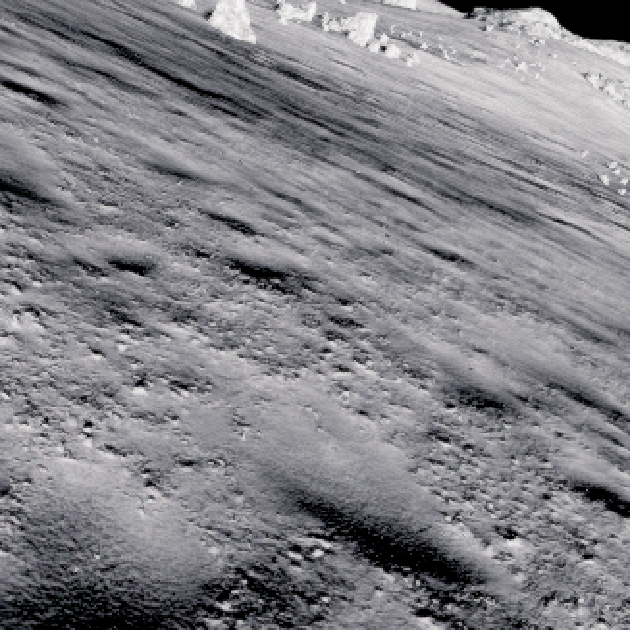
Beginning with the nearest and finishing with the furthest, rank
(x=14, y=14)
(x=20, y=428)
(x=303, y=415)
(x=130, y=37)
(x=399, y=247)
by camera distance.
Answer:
(x=20, y=428)
(x=303, y=415)
(x=399, y=247)
(x=14, y=14)
(x=130, y=37)

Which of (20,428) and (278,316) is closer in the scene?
(20,428)

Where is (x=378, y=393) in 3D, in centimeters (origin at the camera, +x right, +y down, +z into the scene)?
(44, 60, 466)

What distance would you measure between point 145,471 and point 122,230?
286 centimetres

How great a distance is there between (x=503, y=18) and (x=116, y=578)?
7641cm

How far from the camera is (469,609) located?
3055 millimetres

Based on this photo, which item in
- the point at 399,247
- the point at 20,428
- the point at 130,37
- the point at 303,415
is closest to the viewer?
the point at 20,428

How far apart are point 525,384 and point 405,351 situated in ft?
4.49

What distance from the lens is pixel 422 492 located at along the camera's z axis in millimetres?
3786

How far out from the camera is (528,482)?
452cm

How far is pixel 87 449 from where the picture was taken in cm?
273

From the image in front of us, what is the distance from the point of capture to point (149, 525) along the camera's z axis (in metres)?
2.52

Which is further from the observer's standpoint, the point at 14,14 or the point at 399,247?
the point at 14,14

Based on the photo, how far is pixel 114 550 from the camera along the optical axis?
7.59ft

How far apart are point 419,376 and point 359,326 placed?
712 mm

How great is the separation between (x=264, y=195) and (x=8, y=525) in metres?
6.21

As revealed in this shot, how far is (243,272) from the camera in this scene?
5512 mm

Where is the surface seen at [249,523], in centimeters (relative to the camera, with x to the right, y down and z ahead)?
(-31, 100, 284)

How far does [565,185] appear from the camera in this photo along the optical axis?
24.9 meters

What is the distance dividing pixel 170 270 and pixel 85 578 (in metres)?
3.07

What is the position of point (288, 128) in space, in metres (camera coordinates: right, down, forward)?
(-0.65, -3.53, 12.78)

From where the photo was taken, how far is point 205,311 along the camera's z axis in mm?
4543

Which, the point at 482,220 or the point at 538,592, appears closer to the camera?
the point at 538,592
